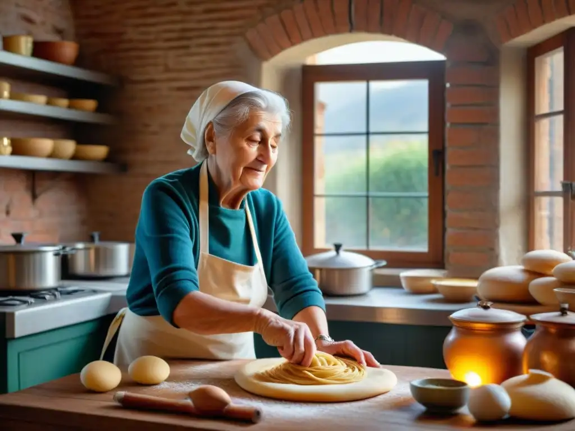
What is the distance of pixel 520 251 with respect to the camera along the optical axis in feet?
10.8

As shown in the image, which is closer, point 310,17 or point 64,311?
point 64,311

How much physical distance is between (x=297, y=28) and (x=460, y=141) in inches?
37.5

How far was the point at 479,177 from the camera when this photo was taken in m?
3.30

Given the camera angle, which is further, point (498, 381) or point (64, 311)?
point (64, 311)

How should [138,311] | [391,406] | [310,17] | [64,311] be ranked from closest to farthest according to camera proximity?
[391,406] < [138,311] < [64,311] < [310,17]

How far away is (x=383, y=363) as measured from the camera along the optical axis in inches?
115

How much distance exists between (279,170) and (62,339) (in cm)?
139

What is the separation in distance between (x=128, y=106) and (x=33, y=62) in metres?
0.68

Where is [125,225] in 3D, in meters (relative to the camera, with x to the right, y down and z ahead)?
(-0.88, 0.06, 3.98)

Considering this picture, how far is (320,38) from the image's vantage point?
3547mm

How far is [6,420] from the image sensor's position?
1.60 m

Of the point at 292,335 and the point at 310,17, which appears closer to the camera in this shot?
the point at 292,335

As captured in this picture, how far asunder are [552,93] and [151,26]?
205cm

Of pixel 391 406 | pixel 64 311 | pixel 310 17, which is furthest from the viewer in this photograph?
pixel 310 17

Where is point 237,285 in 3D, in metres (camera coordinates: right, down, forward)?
(-0.15, 0.21, 2.17)

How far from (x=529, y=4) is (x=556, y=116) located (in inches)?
19.2

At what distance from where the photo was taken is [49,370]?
275 centimetres

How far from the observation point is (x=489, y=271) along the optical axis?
2.75m

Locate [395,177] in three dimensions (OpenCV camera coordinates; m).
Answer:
(0.55, -0.19, 3.69)

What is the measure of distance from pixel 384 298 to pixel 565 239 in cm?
78

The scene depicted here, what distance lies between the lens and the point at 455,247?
3355mm

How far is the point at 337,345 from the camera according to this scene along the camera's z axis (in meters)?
1.96
